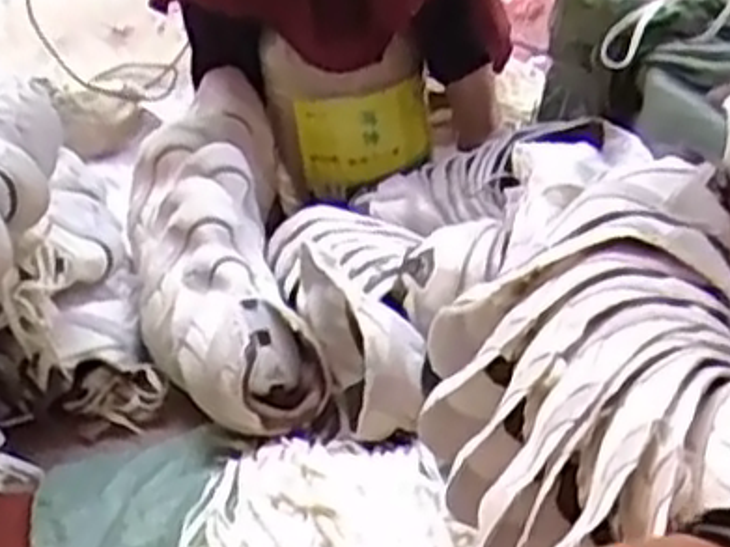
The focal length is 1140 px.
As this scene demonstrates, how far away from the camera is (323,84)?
4.653 ft

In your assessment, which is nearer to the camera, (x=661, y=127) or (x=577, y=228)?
(x=577, y=228)

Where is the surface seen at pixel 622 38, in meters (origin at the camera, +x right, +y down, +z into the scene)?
(0.307, -0.280, 1.342)

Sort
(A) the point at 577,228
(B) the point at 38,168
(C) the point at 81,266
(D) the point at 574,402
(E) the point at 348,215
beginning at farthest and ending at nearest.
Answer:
1. (E) the point at 348,215
2. (C) the point at 81,266
3. (B) the point at 38,168
4. (A) the point at 577,228
5. (D) the point at 574,402

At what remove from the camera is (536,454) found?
768 mm

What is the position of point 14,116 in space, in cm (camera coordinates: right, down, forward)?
(-32.8, -14.7, 108.3)

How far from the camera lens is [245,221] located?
132.4 centimetres

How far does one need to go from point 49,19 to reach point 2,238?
1284 mm

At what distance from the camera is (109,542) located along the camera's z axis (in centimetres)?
102.5

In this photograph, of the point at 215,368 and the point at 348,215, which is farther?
the point at 348,215

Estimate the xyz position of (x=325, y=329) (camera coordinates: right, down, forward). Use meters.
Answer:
(-0.041, 0.060, 1.222)

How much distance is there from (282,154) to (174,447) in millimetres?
493

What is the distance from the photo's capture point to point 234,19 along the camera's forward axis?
4.539 feet

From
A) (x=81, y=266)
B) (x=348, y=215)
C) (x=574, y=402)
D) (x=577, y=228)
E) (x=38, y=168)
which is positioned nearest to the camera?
(x=574, y=402)

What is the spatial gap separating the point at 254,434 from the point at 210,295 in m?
0.153

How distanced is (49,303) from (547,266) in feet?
1.740

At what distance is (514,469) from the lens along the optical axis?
768 mm

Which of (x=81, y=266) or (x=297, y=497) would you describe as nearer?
(x=297, y=497)

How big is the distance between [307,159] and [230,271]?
12.78 inches

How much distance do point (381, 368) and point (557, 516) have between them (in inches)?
13.29

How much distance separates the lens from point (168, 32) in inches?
89.09

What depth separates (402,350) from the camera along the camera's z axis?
111.4 centimetres

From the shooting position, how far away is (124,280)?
132.0 centimetres
